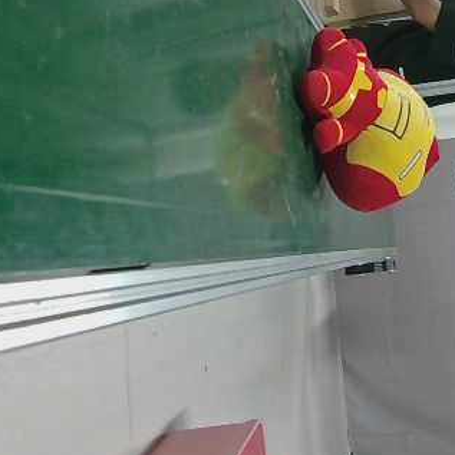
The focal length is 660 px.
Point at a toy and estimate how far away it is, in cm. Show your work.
Pixel: (373, 131)
Edge pixels: (336, 29), (399, 200)
Size in pixels = √((399 - 336)² + (200 - 29)²) = 182 px
Physical size ≈ 18.7 cm
Depth = focal length · physical size / size in pixels = 660 · 18.7 / 182 = 67.8 cm
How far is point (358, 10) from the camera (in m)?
2.408
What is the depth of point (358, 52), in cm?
65.6
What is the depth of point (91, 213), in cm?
22.5
